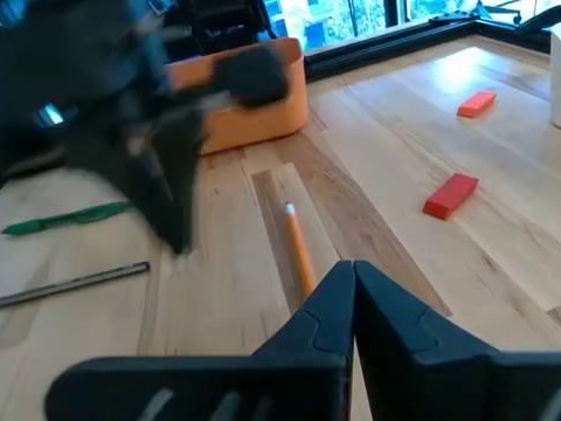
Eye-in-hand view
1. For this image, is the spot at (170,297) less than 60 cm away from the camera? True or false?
true
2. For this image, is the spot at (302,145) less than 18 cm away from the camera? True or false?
false
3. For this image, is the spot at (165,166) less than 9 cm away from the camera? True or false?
false
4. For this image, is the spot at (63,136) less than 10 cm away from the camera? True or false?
false
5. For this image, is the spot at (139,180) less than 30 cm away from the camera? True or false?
true
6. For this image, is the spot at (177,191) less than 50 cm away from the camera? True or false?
true
